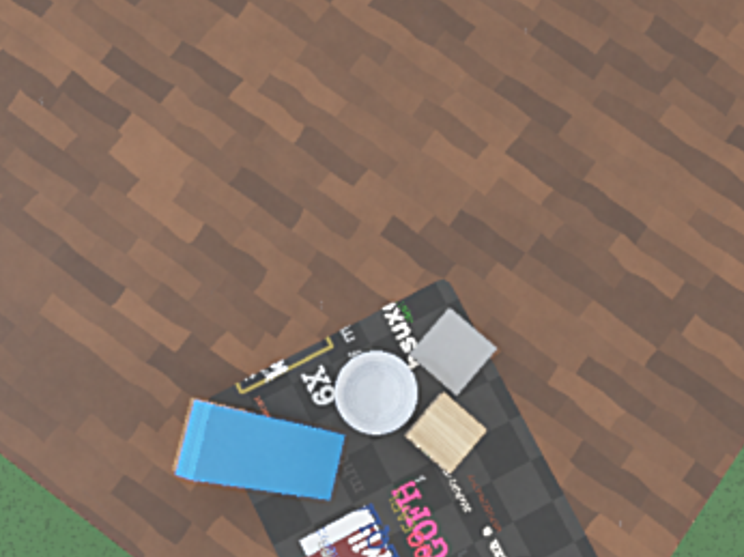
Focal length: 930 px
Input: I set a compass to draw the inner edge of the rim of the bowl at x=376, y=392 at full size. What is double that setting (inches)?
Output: approximately 3 in
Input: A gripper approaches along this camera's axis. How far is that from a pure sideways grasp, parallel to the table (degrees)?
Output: approximately 80 degrees
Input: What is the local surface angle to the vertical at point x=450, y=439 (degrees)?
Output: approximately 90 degrees
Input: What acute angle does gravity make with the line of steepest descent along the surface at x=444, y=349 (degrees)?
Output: approximately 90 degrees
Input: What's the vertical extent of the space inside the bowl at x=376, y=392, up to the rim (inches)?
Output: approximately 1 in
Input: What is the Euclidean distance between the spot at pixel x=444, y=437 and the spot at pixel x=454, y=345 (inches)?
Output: approximately 4 in
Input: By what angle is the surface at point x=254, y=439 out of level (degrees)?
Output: approximately 51 degrees
